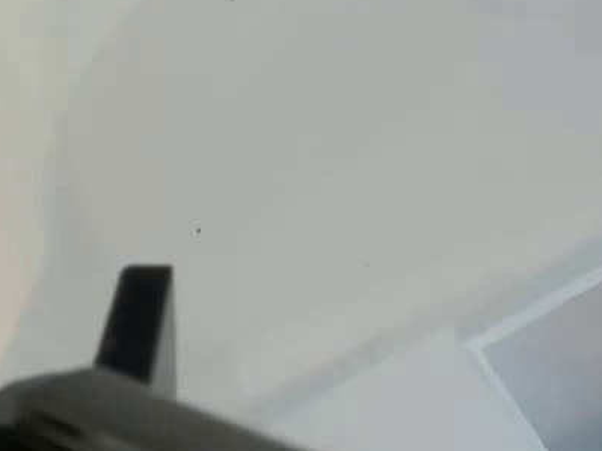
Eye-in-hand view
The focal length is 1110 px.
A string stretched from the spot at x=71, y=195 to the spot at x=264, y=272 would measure 9.3 centimetres.
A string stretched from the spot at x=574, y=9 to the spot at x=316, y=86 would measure 11.5 centimetres.
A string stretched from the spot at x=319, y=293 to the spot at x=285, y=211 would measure 4.4 centimetres.
